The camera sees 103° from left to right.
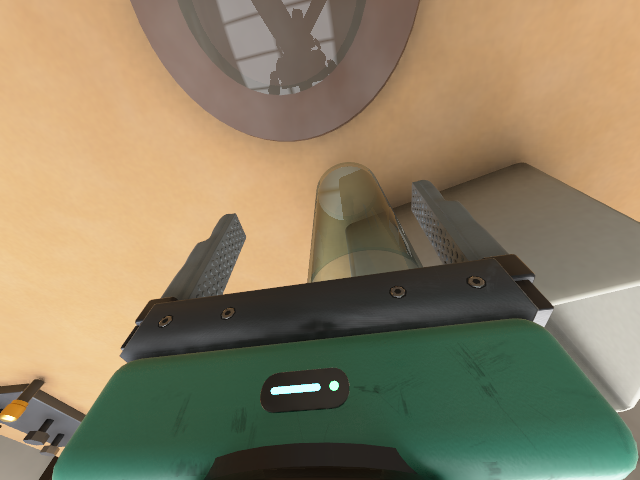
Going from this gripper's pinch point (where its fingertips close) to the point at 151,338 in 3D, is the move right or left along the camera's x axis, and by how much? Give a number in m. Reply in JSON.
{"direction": "left", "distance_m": 0.052}

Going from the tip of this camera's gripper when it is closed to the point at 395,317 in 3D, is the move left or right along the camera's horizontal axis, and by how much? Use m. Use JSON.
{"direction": "right", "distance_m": 0.017}

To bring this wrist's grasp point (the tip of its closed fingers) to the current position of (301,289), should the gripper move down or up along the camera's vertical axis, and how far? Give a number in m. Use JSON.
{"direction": "down", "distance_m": 0.034}

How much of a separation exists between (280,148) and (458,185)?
190 millimetres

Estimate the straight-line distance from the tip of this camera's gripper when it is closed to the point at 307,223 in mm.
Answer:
143

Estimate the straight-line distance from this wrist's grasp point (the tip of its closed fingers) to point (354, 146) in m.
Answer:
0.120

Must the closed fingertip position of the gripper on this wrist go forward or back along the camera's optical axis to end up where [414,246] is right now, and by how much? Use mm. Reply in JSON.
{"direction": "forward", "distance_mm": 65}

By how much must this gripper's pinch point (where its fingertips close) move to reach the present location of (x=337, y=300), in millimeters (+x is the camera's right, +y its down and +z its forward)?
(3, 36, -91)

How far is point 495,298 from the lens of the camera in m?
0.063

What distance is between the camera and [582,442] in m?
0.040

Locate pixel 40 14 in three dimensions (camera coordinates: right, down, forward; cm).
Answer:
(-21.5, -17.4, 19.6)

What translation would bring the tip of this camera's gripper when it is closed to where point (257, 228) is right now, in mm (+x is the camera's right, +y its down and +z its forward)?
(-78, 4, 147)

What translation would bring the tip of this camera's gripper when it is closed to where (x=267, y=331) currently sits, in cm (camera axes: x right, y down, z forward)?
(-1.6, 4.3, -9.5)

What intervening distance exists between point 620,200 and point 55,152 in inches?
23.96

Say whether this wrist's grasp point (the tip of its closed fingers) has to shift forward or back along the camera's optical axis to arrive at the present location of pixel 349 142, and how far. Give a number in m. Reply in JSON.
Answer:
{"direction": "forward", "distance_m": 0.087}

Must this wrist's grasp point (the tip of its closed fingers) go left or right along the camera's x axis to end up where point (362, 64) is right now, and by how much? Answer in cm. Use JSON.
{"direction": "right", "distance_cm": 3.0}

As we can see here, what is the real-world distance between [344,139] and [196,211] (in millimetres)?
187

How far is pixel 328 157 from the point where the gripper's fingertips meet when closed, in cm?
11.6

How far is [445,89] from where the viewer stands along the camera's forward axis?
22.4cm

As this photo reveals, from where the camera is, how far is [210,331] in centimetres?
7.3
